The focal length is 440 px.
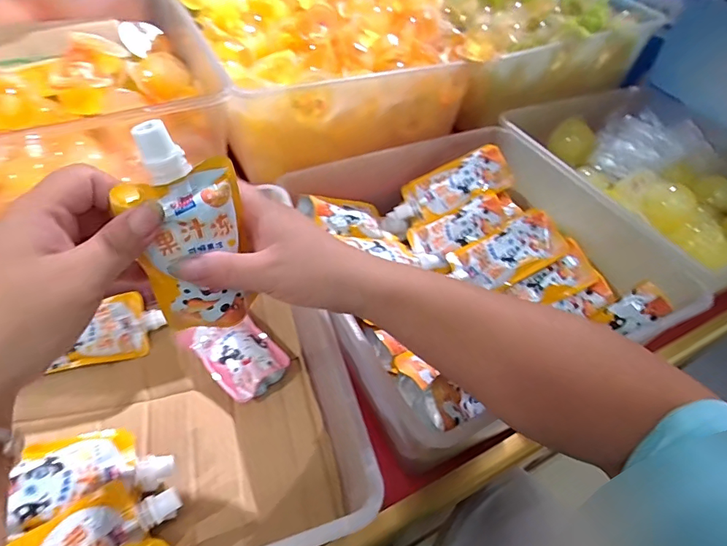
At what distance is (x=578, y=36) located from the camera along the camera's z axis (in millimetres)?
529

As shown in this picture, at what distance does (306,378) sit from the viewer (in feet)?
1.34

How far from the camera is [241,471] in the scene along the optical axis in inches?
14.06

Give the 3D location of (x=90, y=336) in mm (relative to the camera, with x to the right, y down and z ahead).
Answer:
(-251, 58, 400)

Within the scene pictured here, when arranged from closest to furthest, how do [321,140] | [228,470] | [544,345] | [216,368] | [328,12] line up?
1. [544,345]
2. [228,470]
3. [216,368]
4. [321,140]
5. [328,12]

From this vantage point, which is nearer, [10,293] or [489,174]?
[10,293]

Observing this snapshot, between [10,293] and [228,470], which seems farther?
[228,470]

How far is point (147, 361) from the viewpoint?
42.4cm

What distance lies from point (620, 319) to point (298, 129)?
34.2cm

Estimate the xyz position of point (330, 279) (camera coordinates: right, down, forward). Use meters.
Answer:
(-0.019, 0.004, 0.249)

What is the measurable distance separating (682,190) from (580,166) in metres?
0.13

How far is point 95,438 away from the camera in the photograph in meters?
0.33

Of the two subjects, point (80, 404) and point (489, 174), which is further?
point (489, 174)

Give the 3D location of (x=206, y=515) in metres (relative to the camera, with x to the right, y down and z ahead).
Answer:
(-0.120, 0.185, 0.333)

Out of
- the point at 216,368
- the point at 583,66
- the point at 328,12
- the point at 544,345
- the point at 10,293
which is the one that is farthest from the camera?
the point at 583,66

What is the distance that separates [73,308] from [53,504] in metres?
0.18

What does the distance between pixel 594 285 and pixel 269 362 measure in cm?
30.2

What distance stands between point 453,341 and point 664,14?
617 millimetres

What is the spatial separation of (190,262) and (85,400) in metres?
0.26

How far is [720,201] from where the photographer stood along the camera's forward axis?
556 millimetres

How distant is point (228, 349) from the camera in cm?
41.2

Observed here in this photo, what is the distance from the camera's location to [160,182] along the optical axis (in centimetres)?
21.5

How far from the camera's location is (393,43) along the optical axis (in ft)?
1.58
